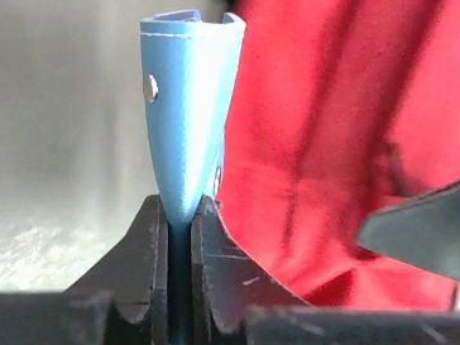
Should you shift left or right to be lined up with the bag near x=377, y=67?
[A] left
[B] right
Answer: [B]
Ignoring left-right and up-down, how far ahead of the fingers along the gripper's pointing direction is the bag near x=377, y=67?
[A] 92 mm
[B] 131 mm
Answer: [B]
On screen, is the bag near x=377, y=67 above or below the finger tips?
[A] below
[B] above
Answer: [B]
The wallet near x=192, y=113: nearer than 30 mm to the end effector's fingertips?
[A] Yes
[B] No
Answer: [B]
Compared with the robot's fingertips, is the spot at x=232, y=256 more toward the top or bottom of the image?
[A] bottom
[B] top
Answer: [A]
